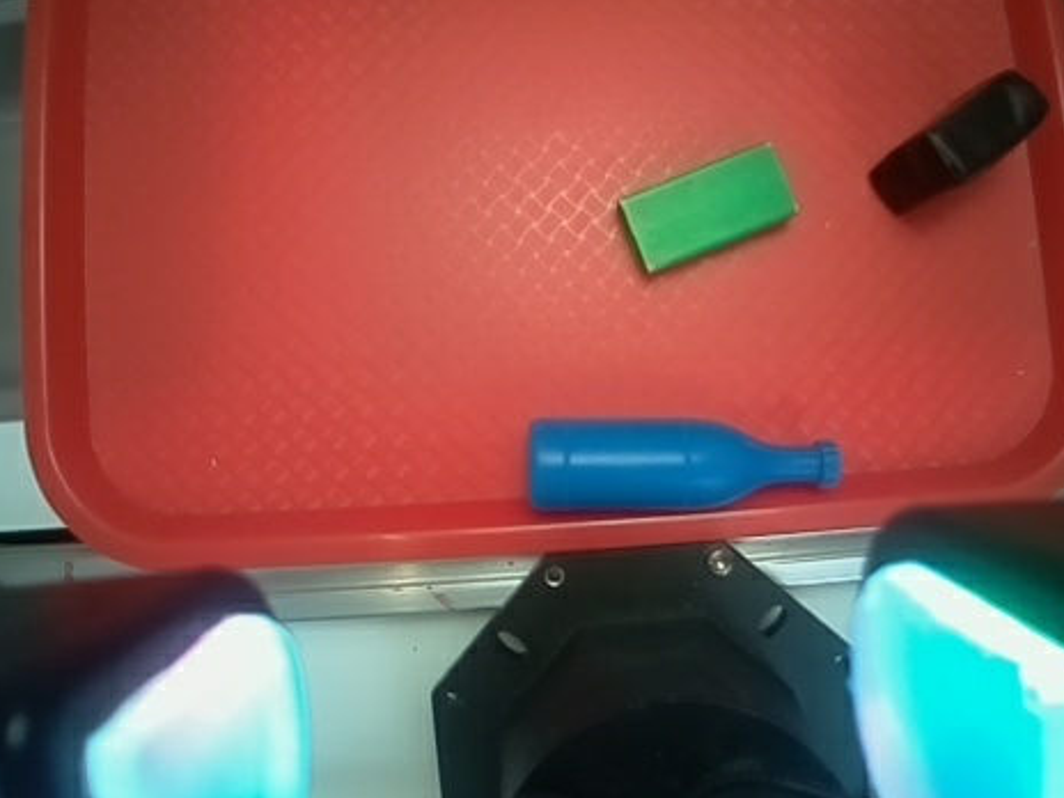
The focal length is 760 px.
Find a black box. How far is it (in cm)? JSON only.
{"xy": [957, 143], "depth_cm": 25.3}
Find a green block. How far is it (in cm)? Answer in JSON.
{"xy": [709, 207], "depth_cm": 28.2}
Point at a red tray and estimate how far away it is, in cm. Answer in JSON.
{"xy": [349, 526], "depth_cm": 26.9}
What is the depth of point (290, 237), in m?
0.285
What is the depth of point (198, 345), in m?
0.282
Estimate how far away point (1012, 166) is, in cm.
29.7
